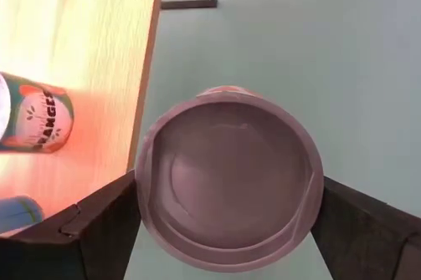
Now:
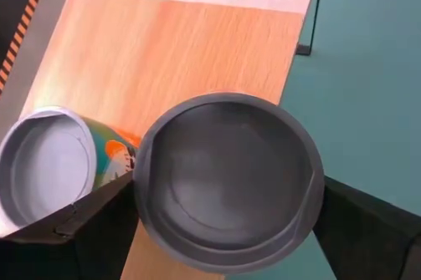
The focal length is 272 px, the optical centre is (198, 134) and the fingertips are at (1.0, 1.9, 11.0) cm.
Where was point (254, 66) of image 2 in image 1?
[130, 18]
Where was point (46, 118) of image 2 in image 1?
out of view
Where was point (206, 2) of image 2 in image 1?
out of view
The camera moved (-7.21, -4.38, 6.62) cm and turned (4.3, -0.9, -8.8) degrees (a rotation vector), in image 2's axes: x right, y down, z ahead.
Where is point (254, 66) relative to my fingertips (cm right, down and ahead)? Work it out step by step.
Match in image 1: (130, 18)
Lens distortion: small
Without the rotation = (130, 18) rotated by (-4.3, 0.9, 8.8) degrees = (153, 33)
Shift in x = 153 - 254 = -101 px
Pixels from centre = 153 - 198 = -45 px
Depth = (focal length · move right - pixels from centre · move ahead) / shift = (272 · (-7.21) - (-45) · 6.62) / (-101) = (-1961.12 - (-297.9)) / (-101) = -1663.22 / (-101) = 16.5 cm
Right of the camera = (x - centre x) · depth / focal length = (254 - 198) · 16.5 / 272 = 3.4 cm
Down from the camera = (y - centre y) · depth / focal length = (66 - 134) · 16.5 / 272 = -4.1 cm
Offset = (right, down, depth) - fingertips = (3.4, -4.1, 16.5) - (1.0, 1.9, 11.0) = (2.4, -6.0, 5.5) cm
Is that point where the fingertips would close? no
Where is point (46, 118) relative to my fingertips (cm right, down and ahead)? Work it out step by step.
Match in image 1: out of view, so can't triangulate
Estimated depth ≈ 13.5 cm
Right of the camera = (x - centre x) · depth / focal length = (46 - 198) · 13.5 / 272 = -7.5 cm
Down from the camera = (y - centre y) · depth / focal length = (118 - 134) · 13.5 / 272 = -0.8 cm
Offset = (right, down, depth) - fingertips = (-7.5, -0.8, 13.5) - (1.0, 1.9, 11.0) = (-8.5, -2.7, 2.5) cm
Is that point where the fingertips would close? no
